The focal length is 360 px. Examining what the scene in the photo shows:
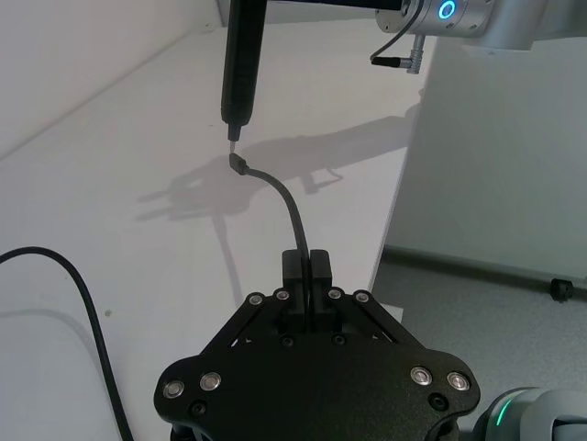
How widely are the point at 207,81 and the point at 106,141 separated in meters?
0.185

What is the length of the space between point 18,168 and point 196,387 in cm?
48.2

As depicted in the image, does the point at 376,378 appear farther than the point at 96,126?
No

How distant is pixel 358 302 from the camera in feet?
0.471

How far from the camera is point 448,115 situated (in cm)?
75.6

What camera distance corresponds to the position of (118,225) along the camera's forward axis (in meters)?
0.335

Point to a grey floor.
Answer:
[477,304]

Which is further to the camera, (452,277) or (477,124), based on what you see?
(452,277)

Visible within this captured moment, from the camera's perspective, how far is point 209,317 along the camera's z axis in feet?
0.816

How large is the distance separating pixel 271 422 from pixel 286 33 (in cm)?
73.0

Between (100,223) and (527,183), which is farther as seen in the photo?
(527,183)

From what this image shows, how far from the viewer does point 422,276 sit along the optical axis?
103.3cm

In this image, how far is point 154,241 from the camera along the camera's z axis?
12.32 inches

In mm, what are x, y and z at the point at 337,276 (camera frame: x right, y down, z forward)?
(32, 39, 263)

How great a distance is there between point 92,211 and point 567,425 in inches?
31.66

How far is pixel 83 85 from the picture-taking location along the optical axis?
59.1 centimetres

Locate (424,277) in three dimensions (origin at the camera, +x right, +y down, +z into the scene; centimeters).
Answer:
(37.6, 16.0, 103.0)

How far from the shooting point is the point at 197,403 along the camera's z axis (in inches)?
3.80
